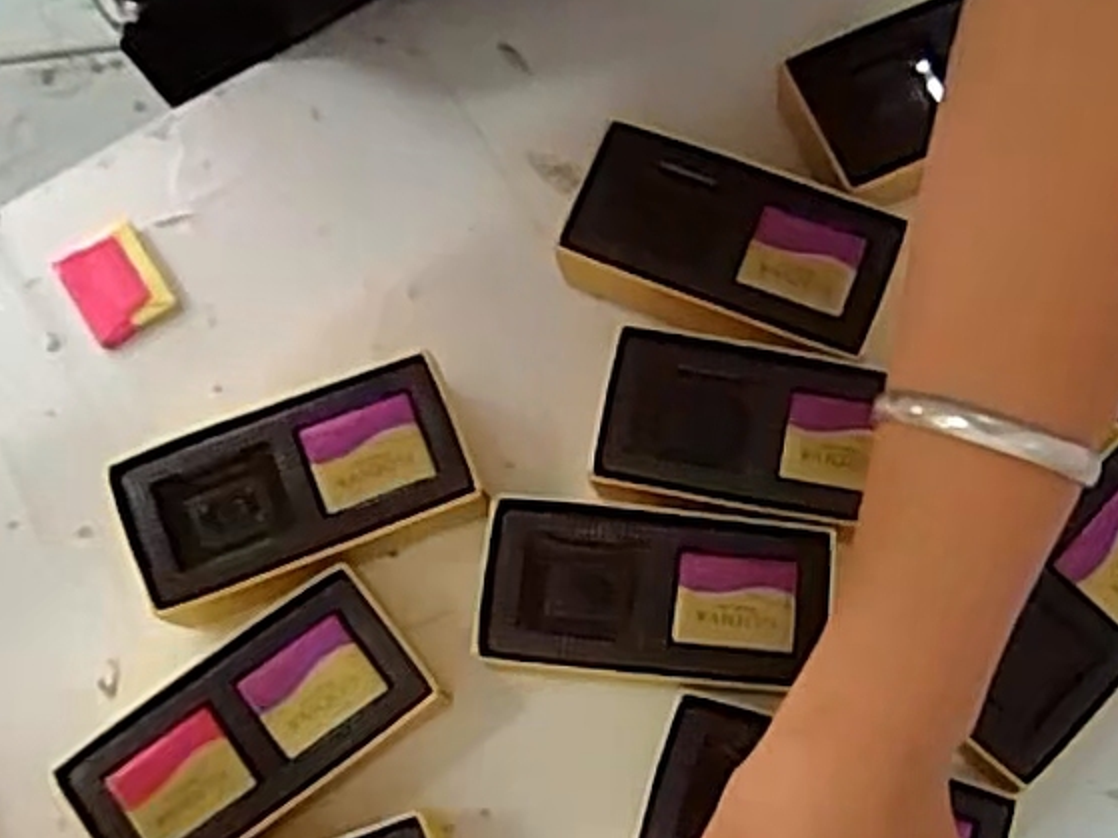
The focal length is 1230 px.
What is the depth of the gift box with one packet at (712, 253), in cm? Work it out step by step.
Edge pixels: (575, 196), (883, 299)
Physical size ≈ 11.8 cm
Apparent size = √((883 − 575)² + (299 − 196)²) = 325 px
Depth = focal length × physical size / apparent size = 1230 × 11.8 / 325 = 44.7 cm
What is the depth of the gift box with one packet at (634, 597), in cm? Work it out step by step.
Edge pixels: (482, 576), (828, 616)
Physical size ≈ 11.8 cm
Apparent size = √((828 − 482)² + (616 − 576)²) = 348 px
Depth = focal length × physical size / apparent size = 1230 × 11.8 / 348 = 41.7 cm
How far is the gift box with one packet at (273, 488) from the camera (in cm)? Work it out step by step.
Edge pixels: (129, 553), (455, 428)
Physical size ≈ 12.0 cm
Apparent size = √((455 − 129)² + (553 − 428)²) = 349 px
Depth = focal length × physical size / apparent size = 1230 × 12.0 / 349 = 42.3 cm
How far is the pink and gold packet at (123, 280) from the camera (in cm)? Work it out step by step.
Edge pixels: (87, 242), (144, 333)
Physical size ≈ 4.0 cm
Apparent size = √((144 − 87)² + (333 − 242)²) = 107 px
Depth = focal length × physical size / apparent size = 1230 × 4.0 / 107 = 46.0 cm
